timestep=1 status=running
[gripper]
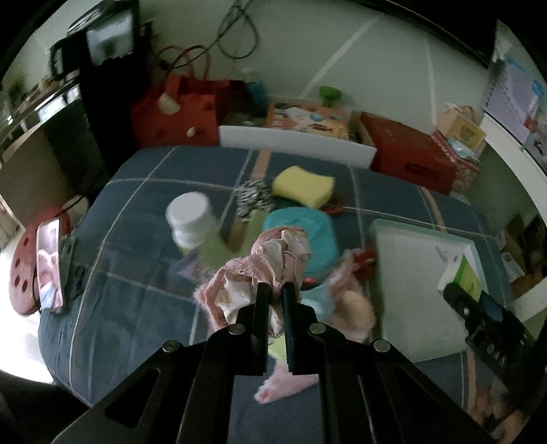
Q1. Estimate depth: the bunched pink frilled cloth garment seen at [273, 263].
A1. 5.1 in

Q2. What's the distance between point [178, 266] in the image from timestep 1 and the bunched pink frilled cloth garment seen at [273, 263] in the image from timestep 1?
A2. 5.8 in

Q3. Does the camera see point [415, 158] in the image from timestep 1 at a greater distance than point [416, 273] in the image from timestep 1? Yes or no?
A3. yes

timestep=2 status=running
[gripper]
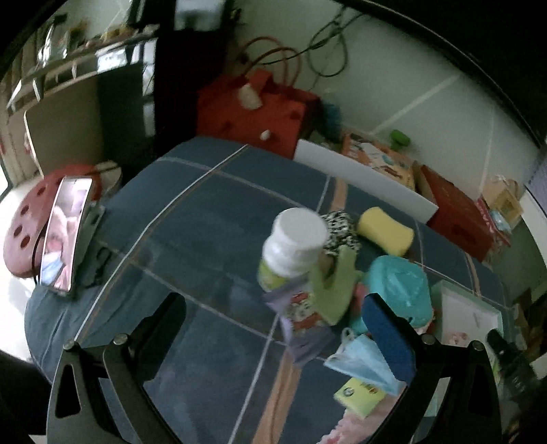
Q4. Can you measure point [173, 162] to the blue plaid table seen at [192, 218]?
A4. 6.4 in

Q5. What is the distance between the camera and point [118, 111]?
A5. 18.1 in

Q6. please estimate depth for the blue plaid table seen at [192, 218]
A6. 11.1 in

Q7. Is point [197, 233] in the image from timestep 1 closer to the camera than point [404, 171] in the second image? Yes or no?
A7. yes

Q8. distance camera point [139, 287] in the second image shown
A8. 8.1 in

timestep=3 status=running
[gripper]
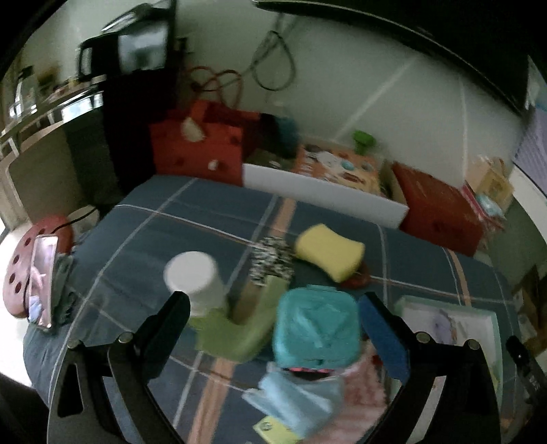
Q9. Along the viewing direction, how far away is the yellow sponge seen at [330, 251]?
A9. 11.9 in

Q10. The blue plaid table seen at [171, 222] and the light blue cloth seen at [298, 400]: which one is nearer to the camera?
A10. the light blue cloth

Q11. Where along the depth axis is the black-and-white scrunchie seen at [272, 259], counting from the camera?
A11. 11.3 in

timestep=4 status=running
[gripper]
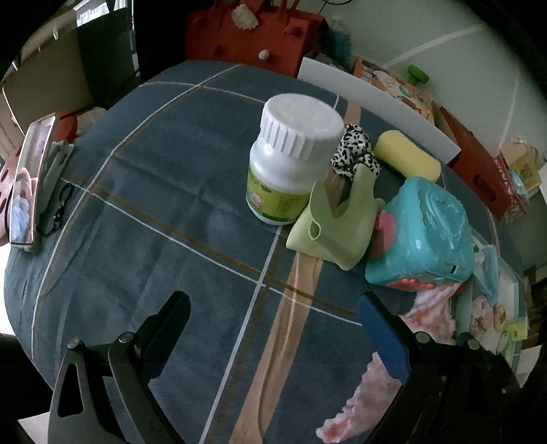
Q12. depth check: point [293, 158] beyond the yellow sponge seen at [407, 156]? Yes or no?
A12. no

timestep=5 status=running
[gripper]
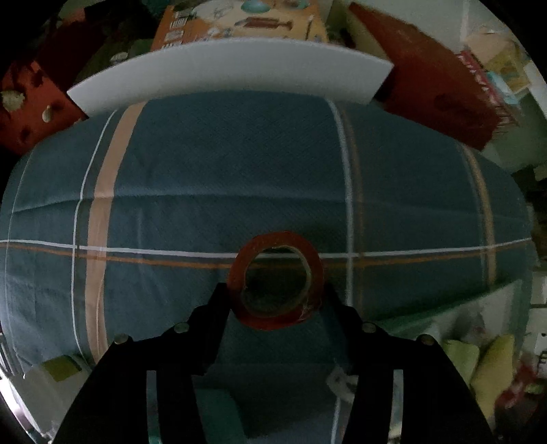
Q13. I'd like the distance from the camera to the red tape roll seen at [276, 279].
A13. 5.5 in

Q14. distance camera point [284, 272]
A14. 5.5 in

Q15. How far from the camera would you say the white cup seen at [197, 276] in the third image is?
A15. 7.2 in

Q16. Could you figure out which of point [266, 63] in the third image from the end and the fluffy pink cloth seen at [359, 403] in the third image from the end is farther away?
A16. point [266, 63] in the third image from the end

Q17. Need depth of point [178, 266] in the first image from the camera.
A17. 8.9 in

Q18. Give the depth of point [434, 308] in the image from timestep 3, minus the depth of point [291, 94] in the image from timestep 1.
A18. -15.0 in

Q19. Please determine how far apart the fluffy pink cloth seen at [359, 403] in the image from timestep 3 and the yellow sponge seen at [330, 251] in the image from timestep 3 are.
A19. 8.5 in

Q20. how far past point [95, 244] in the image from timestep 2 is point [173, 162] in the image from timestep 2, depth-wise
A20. 5.7 in

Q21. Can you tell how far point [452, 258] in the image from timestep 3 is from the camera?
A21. 14.7 in

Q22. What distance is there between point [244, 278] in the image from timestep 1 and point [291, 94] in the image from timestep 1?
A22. 29.4 in

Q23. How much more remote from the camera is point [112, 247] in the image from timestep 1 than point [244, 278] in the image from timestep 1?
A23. 6.2 in

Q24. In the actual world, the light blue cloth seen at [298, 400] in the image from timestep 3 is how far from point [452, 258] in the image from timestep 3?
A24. 18.9 in

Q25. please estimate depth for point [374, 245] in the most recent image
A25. 5.8 in

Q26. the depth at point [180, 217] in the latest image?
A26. 5.5 in

